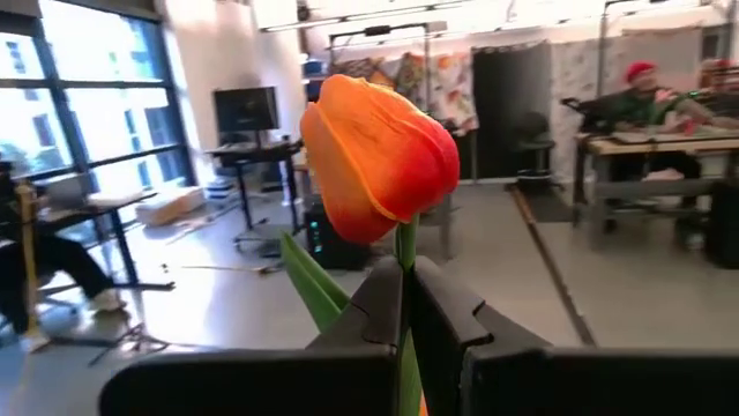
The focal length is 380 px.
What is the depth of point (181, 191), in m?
5.098
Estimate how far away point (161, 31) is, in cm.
503.2
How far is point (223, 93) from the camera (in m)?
3.289
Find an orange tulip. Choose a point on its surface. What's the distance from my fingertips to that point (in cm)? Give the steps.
Where the fingertips would meet: at (413, 271), depth ≈ 10.9 cm
Orange tulip: at (383, 157), depth ≈ 8.9 cm
Ahead = object depth - fingertip depth = 8.9 - 10.9 = -2.0 cm
Right of the fingertips ≈ -0.9 cm
Down from the fingertips ≈ -3.0 cm
Straight-line distance = √(ahead² + right² + down²) = √((-2.0)² + (-0.9)² + (-3.0)²) = 3.7 cm
